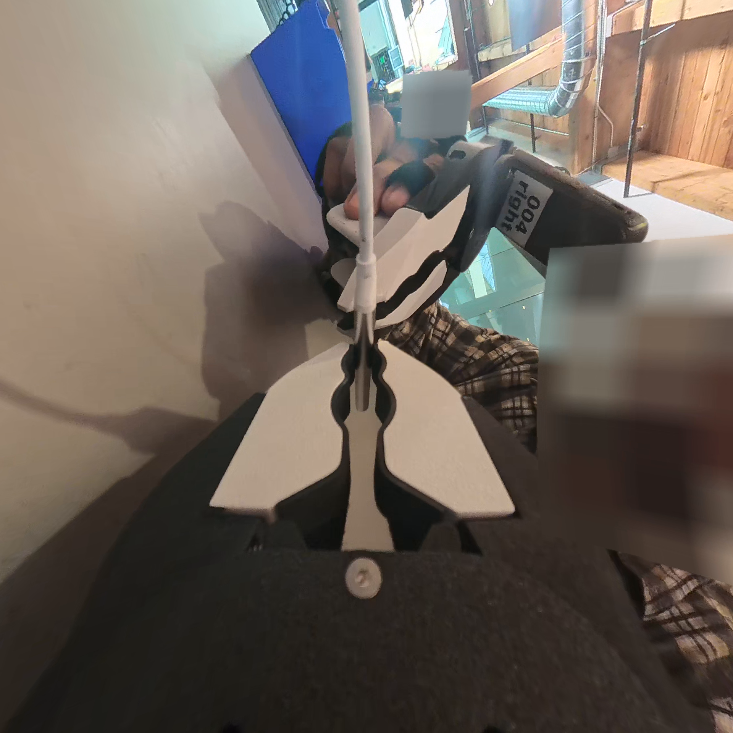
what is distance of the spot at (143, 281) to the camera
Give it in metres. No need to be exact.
0.13 m

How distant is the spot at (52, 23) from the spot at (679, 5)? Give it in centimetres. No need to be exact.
388 cm

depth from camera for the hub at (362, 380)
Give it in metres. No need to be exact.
0.14 m

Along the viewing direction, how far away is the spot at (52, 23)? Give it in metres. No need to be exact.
0.13 m

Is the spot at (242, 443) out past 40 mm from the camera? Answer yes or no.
yes

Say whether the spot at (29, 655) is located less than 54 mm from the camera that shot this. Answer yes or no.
no

